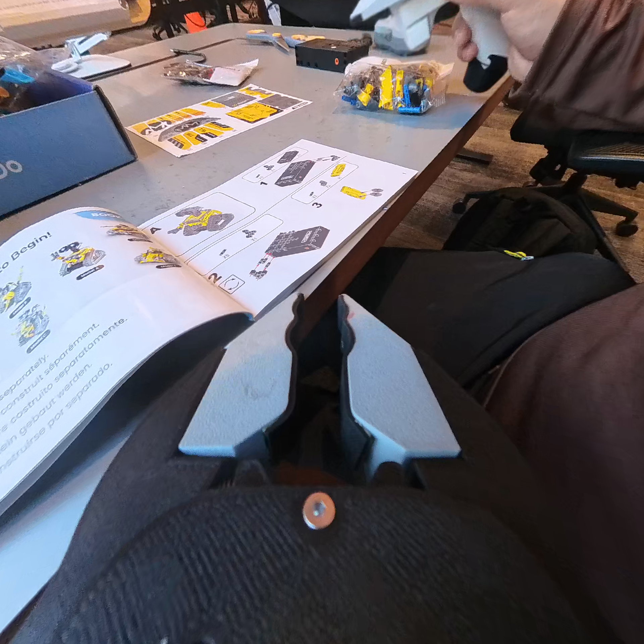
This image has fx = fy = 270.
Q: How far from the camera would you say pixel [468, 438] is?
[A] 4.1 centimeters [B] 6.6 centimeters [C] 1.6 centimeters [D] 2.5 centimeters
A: B
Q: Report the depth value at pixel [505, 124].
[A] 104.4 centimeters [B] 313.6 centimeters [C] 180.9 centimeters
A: C
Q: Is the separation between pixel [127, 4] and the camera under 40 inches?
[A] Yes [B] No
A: A
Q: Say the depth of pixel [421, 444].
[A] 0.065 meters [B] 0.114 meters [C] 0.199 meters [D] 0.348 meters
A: A
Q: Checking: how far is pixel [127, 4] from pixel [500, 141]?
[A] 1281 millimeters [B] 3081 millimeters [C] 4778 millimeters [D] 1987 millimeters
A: D
